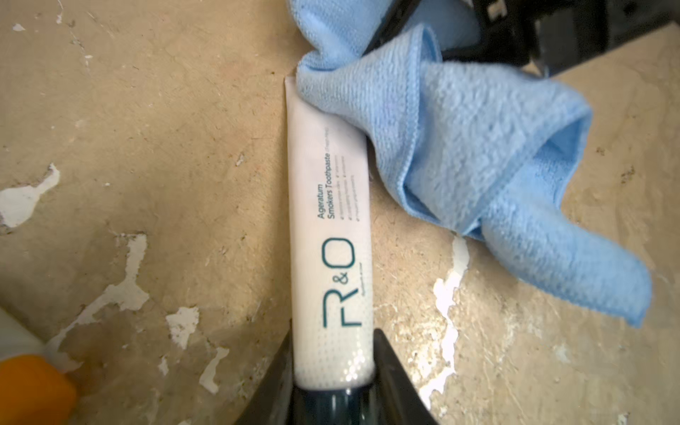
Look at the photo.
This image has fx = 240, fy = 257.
A gripper closing on the white toothpaste tube needs an opening of about 3.2 centimeters.
The estimated length of the white toothpaste tube is 10.8 centimeters.
The estimated depth of the blue cloth from the camera is 8.6 centimeters.
The white toothpaste tube lies at roughly 8.4 centimeters from the camera.
Straight-line distance, the blue cloth at (x=478, y=131) to the white toothpaste tube at (x=331, y=266): 7.0 centimeters.
